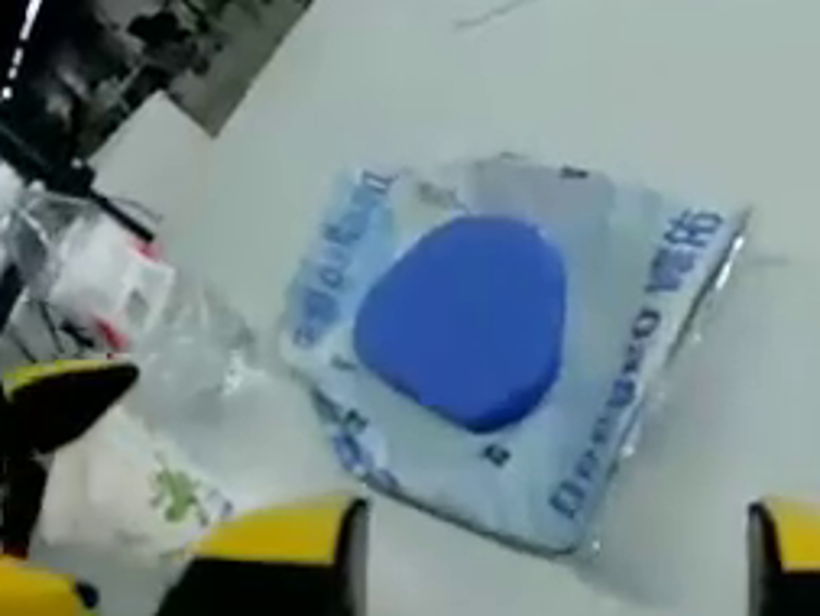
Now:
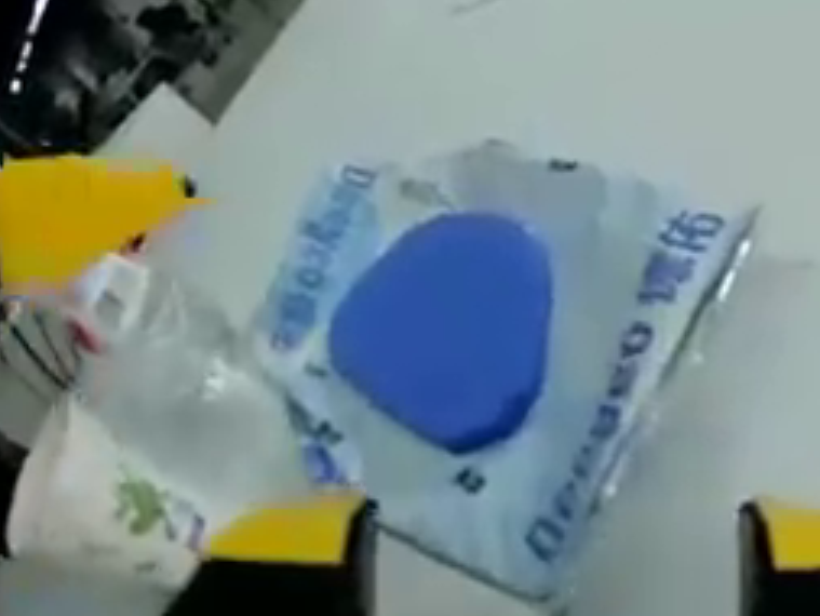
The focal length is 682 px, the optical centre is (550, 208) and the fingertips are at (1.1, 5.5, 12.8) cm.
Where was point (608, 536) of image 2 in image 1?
[625, 495]
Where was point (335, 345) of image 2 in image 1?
[359, 339]
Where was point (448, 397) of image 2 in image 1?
[469, 382]
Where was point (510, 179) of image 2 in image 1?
[523, 186]
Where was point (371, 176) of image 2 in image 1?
[388, 182]
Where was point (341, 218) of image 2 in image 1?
[361, 221]
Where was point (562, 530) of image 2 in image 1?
[583, 490]
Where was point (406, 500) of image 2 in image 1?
[431, 477]
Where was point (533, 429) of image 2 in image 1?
[551, 407]
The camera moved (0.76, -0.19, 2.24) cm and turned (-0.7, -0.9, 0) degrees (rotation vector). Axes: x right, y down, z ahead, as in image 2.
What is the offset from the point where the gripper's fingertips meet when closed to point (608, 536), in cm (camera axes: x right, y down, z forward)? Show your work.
Match in image 1: (625, 495)
Lens distortion: too large to triangulate
Depth by eye ~ 14.5 cm
Right of the camera ~ 1.3 cm
Down from the camera ~ 7.6 cm
From the fingertips = (right, down, depth) - fingertips = (1.3, 7.6, 14.5) - (1.1, 5.5, 12.8) = (0.2, 2.1, 1.7) cm
Would closing now pinch that exact spot? no
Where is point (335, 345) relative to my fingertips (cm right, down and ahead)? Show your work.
Match in image 1: (359, 339)
Lens distortion: small
With the camera's turn undone = (359, 339) rotated by (0.7, 0.9, 0) degrees = (371, 330)
Shift in x = 371 - 335 = 36 px
Pixels from centre = 371 - 550 = -179 px
Depth = (focal length * move right - pixels from centre * move ahead) / shift = (682 * 0.76 - (-179) * 2.24) / 36 = (518.32 - (-400.96)) / 36 = 919.28 / 36 = 25.5 cm
Right of the camera ~ -8.5 cm
Down from the camera ~ 5.4 cm
From the fingertips = (right, down, depth) - fingertips = (-8.5, 5.4, 25.5) - (1.1, 5.5, 12.8) = (-9.6, -0.1, 12.7) cm
Would closing now pinch that exact spot? no
